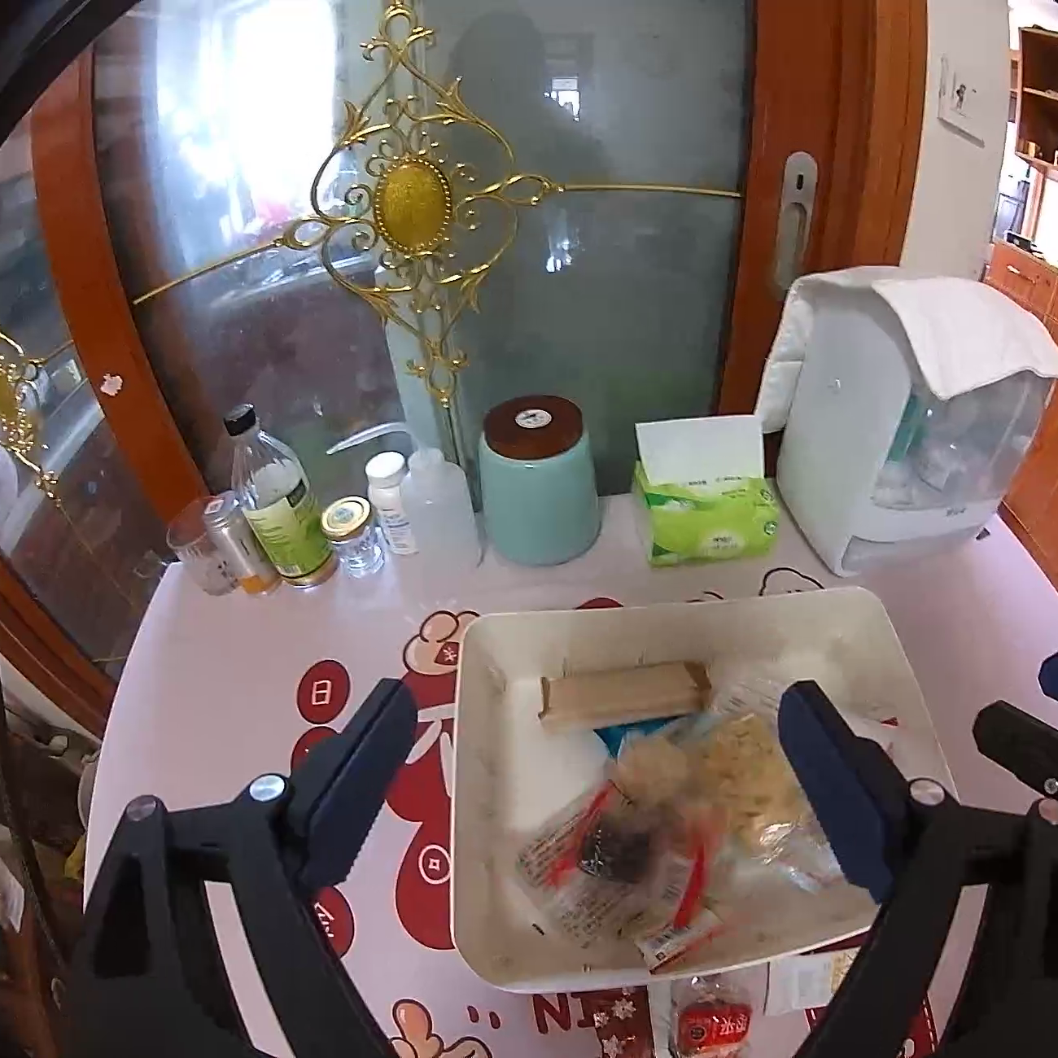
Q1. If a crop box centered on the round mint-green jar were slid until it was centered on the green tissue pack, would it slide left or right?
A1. Right.

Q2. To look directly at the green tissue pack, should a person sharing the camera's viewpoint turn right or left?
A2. Right.

